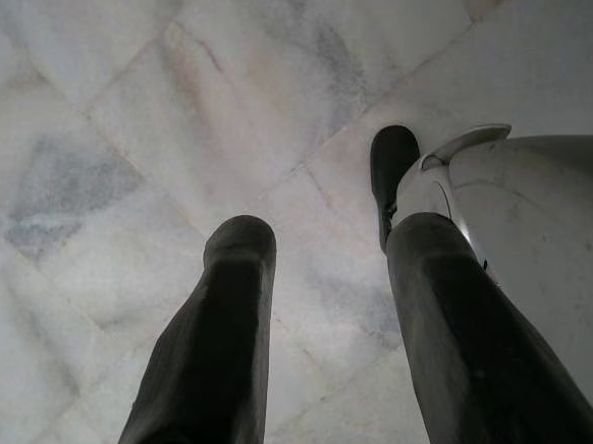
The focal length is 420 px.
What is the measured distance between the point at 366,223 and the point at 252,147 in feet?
0.653

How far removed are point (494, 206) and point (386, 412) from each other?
0.582m

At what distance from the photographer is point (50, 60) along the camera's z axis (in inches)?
23.84

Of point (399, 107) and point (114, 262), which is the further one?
point (114, 262)

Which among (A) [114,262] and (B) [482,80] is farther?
(A) [114,262]

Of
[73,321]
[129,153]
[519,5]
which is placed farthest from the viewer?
[73,321]

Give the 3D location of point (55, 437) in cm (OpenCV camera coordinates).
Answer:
(-41.7, 37.4, 73.3)

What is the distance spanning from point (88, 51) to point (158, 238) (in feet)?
0.947

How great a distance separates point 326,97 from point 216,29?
0.180 meters

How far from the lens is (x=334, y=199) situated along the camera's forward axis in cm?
60.6

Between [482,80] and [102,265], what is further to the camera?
[102,265]

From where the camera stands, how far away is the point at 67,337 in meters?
0.695

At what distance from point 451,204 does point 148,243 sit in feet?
1.723

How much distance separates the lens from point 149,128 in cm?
61.2

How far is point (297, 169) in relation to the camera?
1.977 feet

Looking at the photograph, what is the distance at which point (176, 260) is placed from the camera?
649 millimetres

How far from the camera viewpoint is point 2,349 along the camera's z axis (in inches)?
28.00

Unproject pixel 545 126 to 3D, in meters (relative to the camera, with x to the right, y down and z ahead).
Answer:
(0.338, -0.129, 0.555)

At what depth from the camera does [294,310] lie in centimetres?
64.7

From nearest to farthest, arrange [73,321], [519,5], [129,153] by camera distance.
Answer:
1. [519,5]
2. [129,153]
3. [73,321]

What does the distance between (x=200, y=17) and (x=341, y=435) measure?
67.2cm

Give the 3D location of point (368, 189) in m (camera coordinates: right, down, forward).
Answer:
(0.104, -0.046, 0.599)

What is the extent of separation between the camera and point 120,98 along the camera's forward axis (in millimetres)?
607
